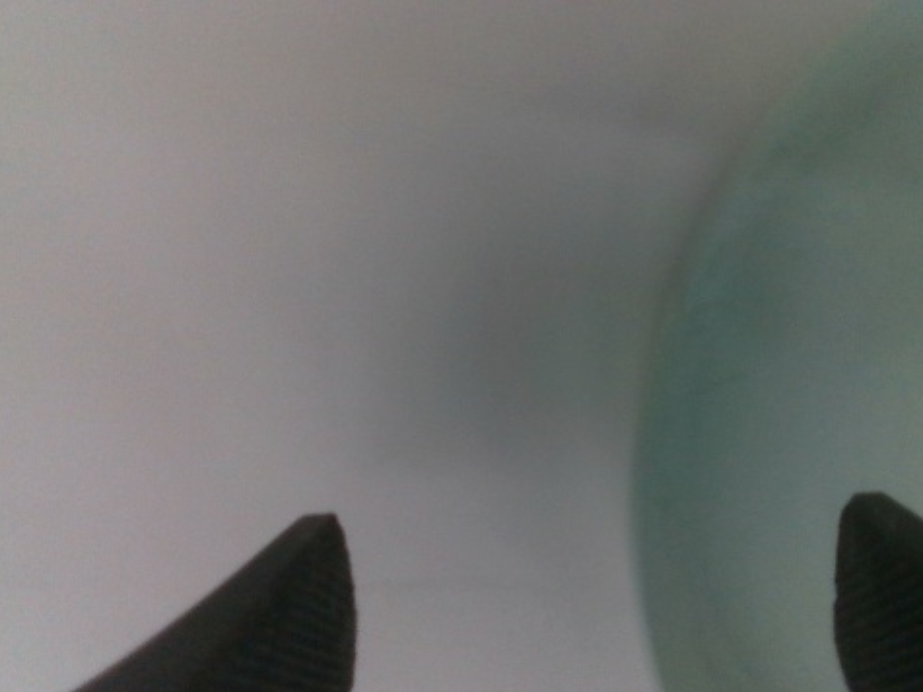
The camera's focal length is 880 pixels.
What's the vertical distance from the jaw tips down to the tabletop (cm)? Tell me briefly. I'd estimate 3.0 centimeters.
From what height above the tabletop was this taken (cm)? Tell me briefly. The camera is at 13.8 centimeters.
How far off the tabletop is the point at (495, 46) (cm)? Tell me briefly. Its height is 0.0 centimeters.
